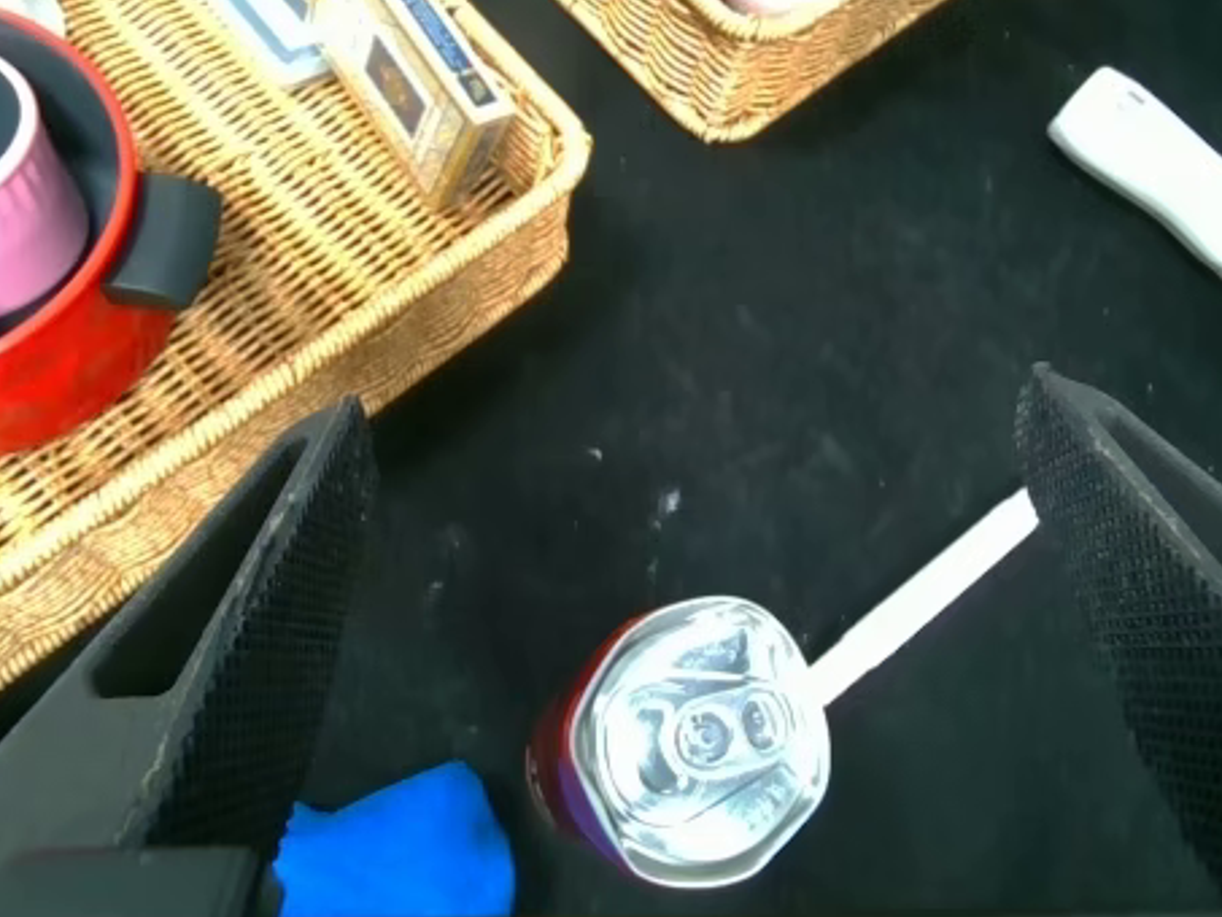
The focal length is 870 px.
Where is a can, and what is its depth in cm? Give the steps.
Pixel: (678, 753)
Opposite edges: (599, 850), (790, 638)
Span in the image = √((790 − 599)² + (850 − 638)²) = 285 px
Real span ≈ 5.7 cm
Distance = focal length × real span / span in the image = 870 × 5.7 / 285 = 17.4 cm
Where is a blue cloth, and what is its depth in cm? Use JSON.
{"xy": [403, 859], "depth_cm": 24.5}
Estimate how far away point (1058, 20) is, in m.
0.48
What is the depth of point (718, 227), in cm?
39.7
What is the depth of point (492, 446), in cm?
34.1
